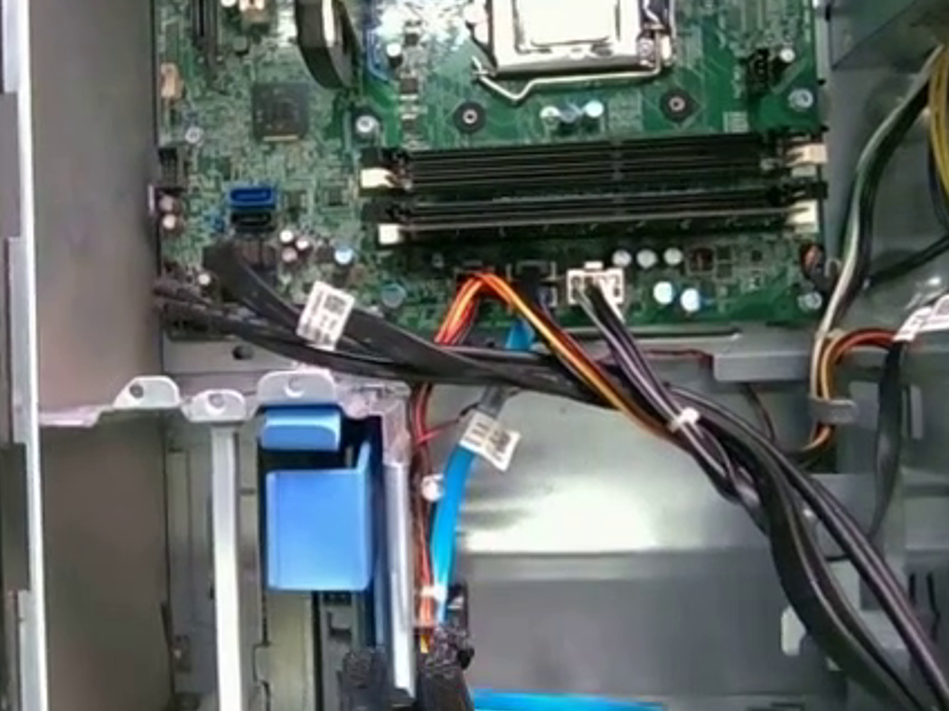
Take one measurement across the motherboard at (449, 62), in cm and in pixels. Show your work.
Actual size ≈ 24.6 cm
Edges: (157, 62), (815, 62)
Size in pixels = 815 - 157 = 658 px
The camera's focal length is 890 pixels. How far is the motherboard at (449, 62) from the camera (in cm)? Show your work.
Depth = focal length × actual size / size in pixels = 890 × 24.6 / 658 = 33.3 cm
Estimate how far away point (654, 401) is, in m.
0.269
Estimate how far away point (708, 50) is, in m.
0.322
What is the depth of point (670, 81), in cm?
32.4
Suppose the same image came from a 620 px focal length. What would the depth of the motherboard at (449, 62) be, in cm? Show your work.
Depth = focal length × actual size / size in pixels = 620 × 24.6 / 658 = 23.2 cm
